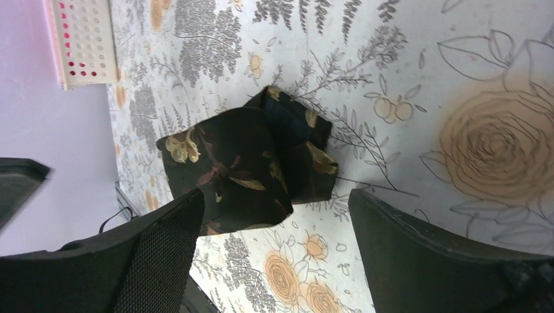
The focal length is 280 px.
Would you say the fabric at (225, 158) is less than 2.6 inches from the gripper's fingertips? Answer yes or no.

yes

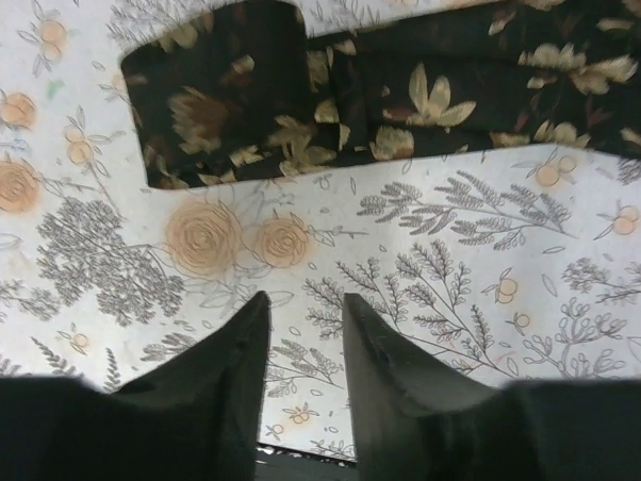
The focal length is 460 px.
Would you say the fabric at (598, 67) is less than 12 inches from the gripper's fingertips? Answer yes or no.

yes

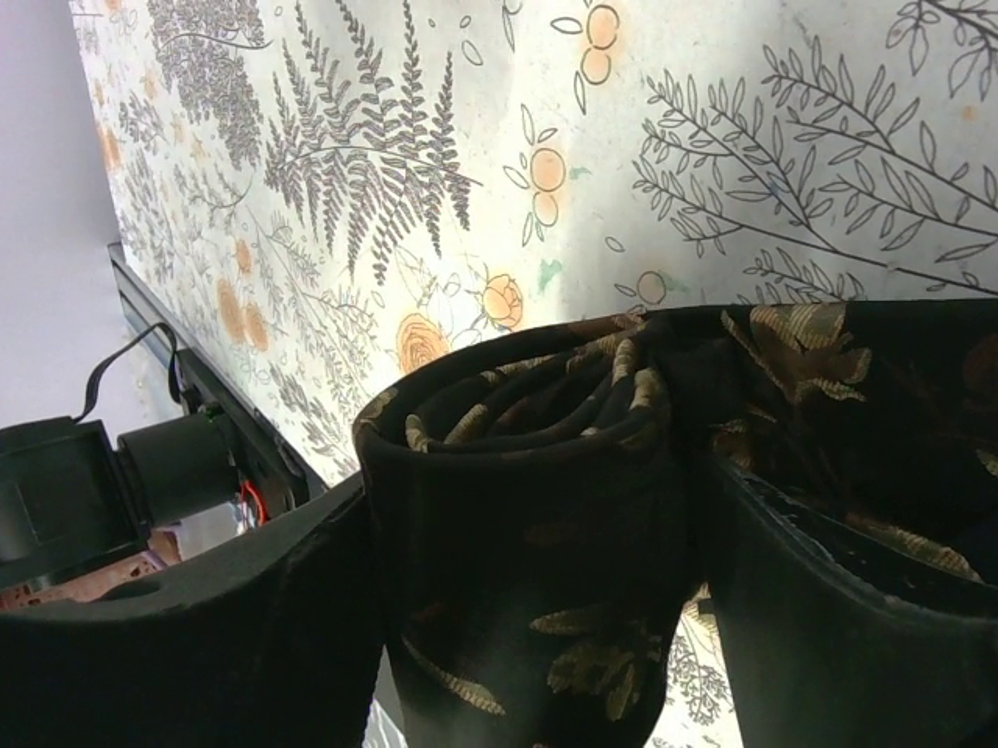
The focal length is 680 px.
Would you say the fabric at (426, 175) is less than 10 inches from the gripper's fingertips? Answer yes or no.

yes

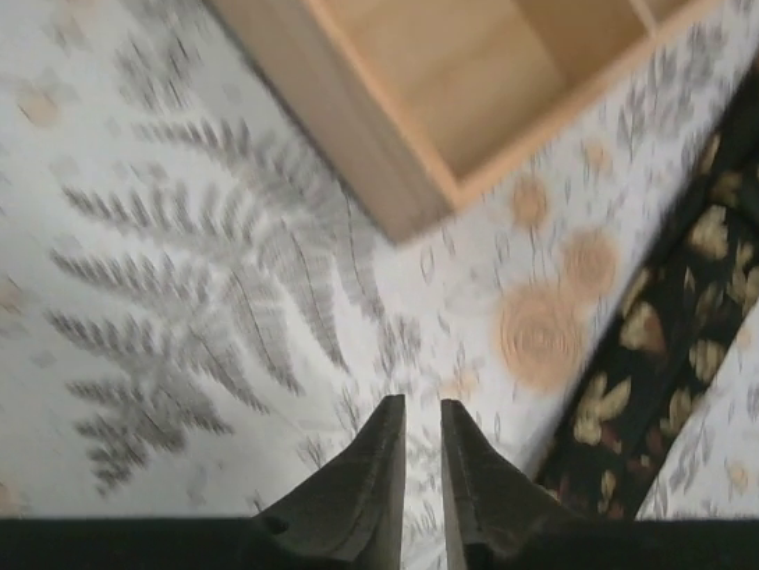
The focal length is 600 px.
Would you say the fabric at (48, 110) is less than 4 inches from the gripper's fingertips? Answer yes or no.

no

